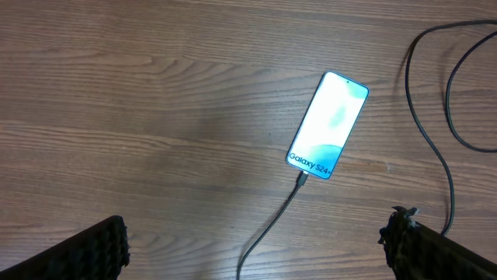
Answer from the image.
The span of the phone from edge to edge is 7 cm.
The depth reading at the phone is 39 cm.
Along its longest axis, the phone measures 16 cm.
